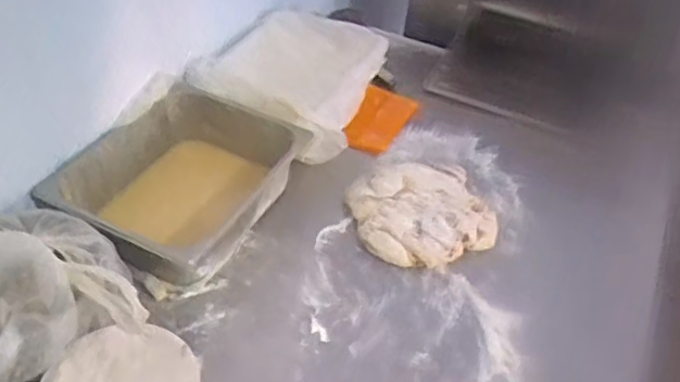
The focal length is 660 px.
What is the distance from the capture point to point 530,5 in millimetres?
1700

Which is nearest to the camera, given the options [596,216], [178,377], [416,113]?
[178,377]

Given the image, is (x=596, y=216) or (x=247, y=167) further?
(x=596, y=216)

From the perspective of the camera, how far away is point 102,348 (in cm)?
76.3

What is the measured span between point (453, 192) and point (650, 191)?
75.1 centimetres

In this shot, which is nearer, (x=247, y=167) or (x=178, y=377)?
(x=178, y=377)

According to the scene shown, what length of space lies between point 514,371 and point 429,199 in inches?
11.49

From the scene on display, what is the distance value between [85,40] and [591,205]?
1.067 meters

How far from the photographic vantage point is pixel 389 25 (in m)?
2.192

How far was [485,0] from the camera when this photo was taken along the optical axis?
5.366ft

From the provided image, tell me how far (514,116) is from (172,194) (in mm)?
693

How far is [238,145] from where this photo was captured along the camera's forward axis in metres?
1.127

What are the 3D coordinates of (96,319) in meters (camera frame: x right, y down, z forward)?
(-0.289, 0.153, 0.778)

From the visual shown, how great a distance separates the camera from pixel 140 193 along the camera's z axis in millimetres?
1020

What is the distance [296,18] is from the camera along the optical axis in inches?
49.15

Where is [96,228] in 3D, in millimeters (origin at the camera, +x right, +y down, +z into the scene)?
(-308, 47, 828)

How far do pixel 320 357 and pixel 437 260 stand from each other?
0.762ft

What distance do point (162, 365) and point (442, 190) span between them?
0.519 meters

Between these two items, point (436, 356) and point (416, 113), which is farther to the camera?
point (416, 113)

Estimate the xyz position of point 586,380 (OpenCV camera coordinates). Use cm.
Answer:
(35.5, 27.4, 94.6)

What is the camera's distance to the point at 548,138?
1330mm

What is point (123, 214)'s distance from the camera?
3.305 feet

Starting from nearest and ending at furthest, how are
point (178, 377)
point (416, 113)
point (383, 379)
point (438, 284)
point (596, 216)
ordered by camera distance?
point (178, 377) → point (383, 379) → point (438, 284) → point (416, 113) → point (596, 216)
